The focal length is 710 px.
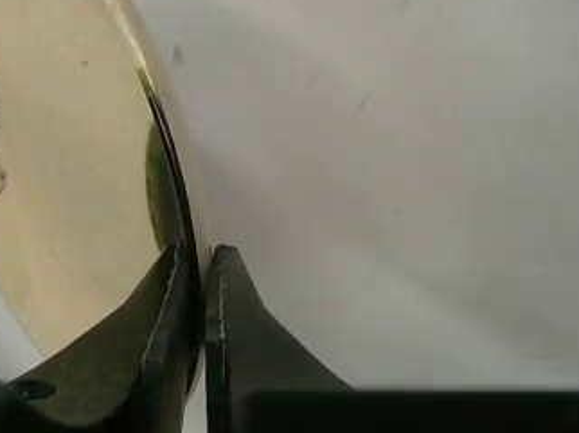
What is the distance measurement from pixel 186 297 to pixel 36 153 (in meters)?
0.113

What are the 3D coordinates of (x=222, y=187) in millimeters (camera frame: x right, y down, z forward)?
(-28, -12, 290)

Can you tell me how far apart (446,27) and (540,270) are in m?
0.084

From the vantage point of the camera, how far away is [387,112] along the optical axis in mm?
248

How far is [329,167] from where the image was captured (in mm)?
261

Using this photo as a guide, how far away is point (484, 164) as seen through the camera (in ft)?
0.749

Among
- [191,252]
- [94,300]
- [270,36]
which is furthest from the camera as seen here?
[270,36]

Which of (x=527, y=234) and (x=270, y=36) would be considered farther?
(x=270, y=36)

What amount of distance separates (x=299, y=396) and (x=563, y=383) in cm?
20.0

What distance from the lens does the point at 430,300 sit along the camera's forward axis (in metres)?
0.238

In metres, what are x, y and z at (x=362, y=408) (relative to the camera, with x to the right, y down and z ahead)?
(0.003, 0.009, 0.034)

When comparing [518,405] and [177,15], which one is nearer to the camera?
[518,405]

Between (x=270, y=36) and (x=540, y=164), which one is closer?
(x=540, y=164)

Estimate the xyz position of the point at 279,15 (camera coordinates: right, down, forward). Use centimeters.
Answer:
(-0.4, -7.9, 27.5)

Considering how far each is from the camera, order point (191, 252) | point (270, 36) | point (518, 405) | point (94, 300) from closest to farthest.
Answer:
1. point (518, 405)
2. point (191, 252)
3. point (94, 300)
4. point (270, 36)

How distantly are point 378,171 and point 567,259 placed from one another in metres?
0.068

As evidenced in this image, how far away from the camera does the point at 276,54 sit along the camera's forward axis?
0.276 meters

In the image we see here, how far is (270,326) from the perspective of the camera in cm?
10.1

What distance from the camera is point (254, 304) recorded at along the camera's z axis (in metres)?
0.110

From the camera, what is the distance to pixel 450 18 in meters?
0.235

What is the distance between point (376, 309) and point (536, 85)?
0.090 metres

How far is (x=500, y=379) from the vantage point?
225 mm

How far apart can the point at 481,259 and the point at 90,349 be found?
0.536ft
